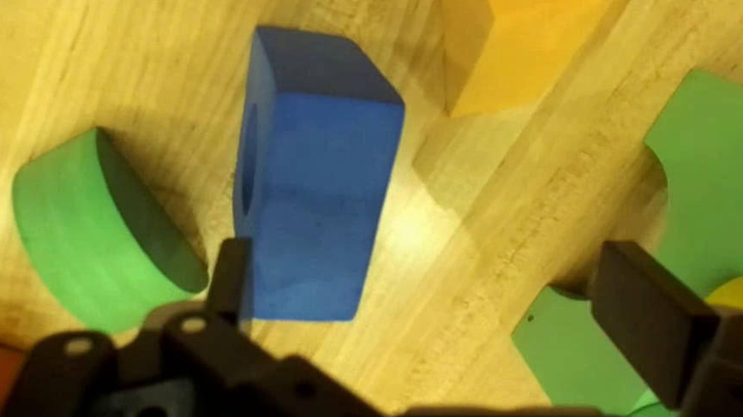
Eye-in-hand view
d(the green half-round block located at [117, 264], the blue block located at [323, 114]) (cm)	10.0
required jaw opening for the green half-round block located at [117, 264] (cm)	5.1
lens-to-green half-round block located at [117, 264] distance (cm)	21.9
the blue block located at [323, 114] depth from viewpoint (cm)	16.6
